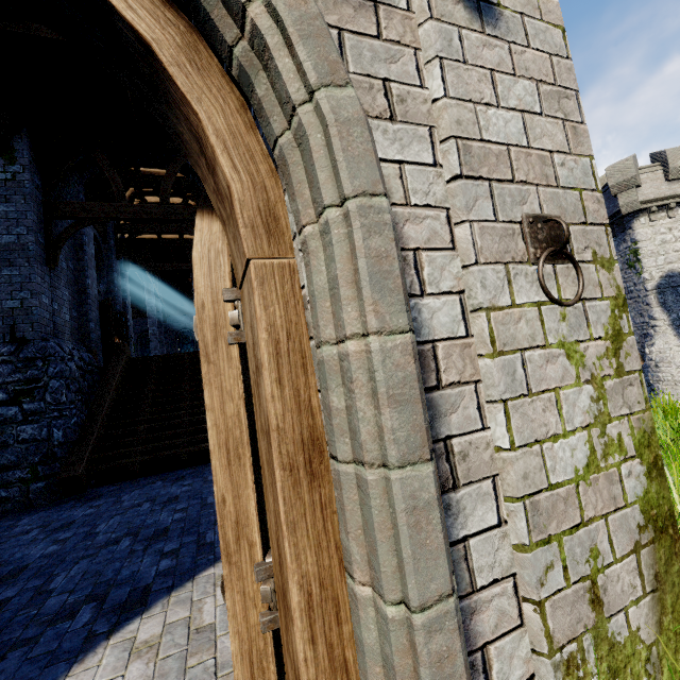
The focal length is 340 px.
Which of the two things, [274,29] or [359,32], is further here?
[359,32]

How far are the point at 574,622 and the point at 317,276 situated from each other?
5.36 ft

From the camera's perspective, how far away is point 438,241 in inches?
54.9

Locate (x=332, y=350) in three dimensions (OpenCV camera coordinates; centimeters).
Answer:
(-2, 3, 106)

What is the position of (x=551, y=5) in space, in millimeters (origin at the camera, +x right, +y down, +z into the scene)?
(1140, -1797, 1828)

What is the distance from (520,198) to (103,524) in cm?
656

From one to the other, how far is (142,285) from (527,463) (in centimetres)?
3371

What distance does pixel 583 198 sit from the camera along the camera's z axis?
170cm

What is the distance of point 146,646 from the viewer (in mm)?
2438

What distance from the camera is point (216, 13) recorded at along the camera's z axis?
3.58 ft

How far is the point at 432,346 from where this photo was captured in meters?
1.31

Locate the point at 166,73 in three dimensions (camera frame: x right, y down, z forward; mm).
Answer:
(-608, -932, 1190)

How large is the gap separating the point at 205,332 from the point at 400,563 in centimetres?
124

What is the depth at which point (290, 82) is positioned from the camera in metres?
1.02

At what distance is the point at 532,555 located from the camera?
129 centimetres

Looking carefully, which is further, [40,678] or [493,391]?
[40,678]

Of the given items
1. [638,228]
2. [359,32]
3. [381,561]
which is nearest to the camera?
[381,561]

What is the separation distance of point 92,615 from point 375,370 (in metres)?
3.71

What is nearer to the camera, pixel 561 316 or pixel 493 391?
pixel 493 391

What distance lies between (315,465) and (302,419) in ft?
0.53

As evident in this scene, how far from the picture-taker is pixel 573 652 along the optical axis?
1.29m

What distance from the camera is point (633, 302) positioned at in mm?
22266

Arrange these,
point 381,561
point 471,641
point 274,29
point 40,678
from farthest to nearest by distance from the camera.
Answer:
point 40,678, point 471,641, point 274,29, point 381,561
